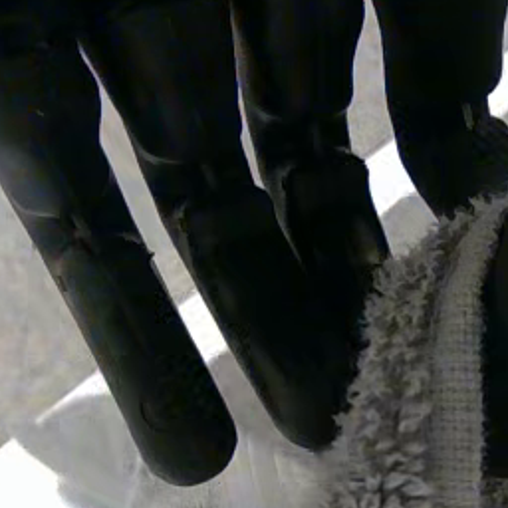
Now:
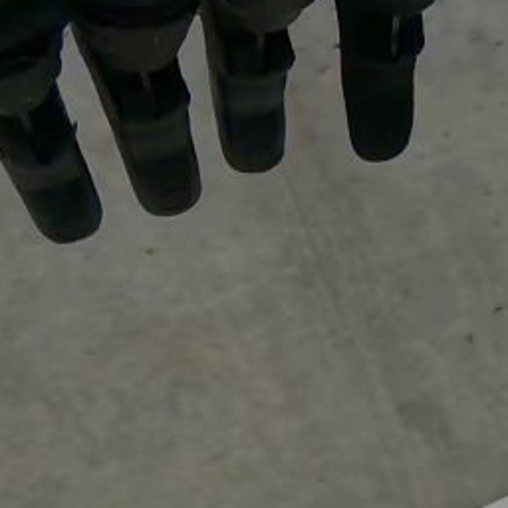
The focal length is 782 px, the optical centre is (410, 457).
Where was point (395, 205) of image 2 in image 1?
out of view
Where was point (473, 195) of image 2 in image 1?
out of view
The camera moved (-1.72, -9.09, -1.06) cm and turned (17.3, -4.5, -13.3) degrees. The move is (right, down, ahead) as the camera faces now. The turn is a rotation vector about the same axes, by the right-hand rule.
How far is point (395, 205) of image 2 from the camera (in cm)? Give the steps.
In image 1: out of view, so can't triangulate
Depth by eye ≈ 68.9 cm
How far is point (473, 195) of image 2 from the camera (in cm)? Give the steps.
In image 1: out of view, so can't triangulate
Depth by eye ≈ 71.0 cm
